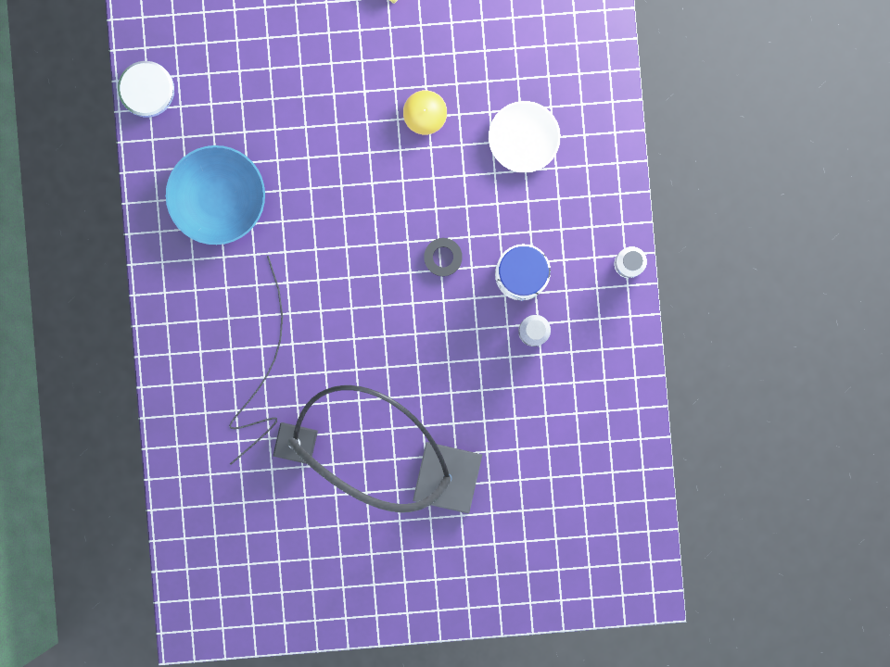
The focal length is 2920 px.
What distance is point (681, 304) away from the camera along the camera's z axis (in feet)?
17.324

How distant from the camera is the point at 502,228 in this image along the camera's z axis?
453.9cm

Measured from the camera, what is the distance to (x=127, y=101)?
177.48 inches

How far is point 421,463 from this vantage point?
14.763 ft

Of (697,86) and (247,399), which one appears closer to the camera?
(247,399)

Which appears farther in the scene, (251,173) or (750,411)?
(750,411)

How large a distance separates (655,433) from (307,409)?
0.552 meters

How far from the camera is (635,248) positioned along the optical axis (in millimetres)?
4456

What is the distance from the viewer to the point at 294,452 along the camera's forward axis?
448.2 cm

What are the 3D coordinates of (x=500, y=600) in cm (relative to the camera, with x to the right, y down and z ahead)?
(8.5, 41.4, 452.9)

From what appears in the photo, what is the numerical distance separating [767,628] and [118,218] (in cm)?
138.6

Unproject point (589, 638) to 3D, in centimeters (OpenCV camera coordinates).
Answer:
(26.0, 55.1, 527.0)

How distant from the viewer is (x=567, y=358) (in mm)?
4536

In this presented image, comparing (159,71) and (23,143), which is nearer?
(159,71)

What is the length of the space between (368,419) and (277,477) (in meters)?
0.167

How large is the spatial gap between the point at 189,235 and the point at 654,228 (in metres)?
1.108

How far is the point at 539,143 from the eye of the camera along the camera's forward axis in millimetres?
4537
